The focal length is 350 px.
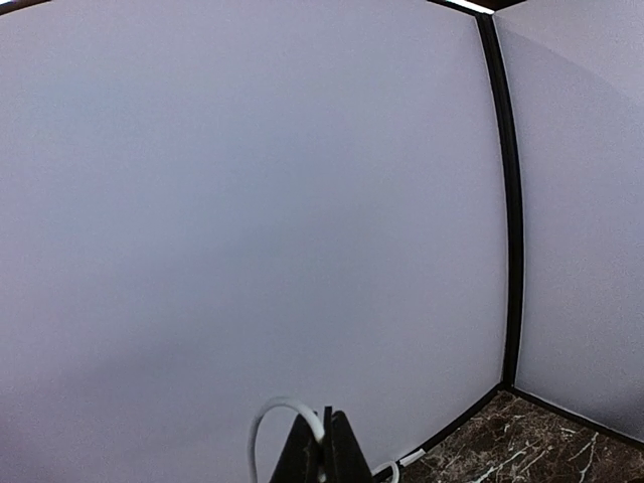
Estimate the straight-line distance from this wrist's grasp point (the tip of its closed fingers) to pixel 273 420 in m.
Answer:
0.473

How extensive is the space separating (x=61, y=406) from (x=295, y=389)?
0.355 m

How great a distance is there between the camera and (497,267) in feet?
2.381

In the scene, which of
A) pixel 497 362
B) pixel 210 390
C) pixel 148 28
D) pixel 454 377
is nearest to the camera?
pixel 148 28

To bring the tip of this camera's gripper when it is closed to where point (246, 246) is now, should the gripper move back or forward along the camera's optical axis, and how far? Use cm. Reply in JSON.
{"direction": "forward", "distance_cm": 35.5}

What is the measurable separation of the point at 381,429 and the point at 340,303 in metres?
0.311

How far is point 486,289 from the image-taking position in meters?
0.715

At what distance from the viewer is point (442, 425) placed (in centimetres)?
71.6

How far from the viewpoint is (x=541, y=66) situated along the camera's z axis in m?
0.554

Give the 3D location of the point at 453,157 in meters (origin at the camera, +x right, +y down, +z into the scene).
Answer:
(0.266, -0.163, 0.608)

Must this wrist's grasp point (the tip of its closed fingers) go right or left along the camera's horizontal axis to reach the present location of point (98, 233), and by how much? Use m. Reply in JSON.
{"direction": "left", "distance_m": 0.259}

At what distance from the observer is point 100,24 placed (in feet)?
1.017

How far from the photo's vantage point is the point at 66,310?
0.346 metres

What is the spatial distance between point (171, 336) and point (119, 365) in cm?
8.5

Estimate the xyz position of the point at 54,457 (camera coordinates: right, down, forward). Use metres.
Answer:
(-0.382, 0.316, 0.340)

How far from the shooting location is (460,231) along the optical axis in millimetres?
642

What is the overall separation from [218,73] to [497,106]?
0.605 metres

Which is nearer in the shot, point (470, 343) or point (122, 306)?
point (122, 306)

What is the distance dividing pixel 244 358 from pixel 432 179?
43.4 centimetres

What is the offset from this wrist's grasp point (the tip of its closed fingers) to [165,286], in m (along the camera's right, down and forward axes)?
(-0.188, 0.000, 0.312)

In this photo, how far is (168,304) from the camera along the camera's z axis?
0.407 meters

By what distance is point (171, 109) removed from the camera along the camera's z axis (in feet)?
1.231

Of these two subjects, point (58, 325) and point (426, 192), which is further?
point (426, 192)

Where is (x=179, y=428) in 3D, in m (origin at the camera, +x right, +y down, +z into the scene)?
(-0.196, 0.270, 0.430)

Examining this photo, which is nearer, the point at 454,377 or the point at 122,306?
the point at 122,306

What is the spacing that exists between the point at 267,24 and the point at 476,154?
0.477 m

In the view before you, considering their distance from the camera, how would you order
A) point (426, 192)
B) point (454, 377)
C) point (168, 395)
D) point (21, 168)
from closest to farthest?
point (21, 168) < point (168, 395) < point (426, 192) < point (454, 377)
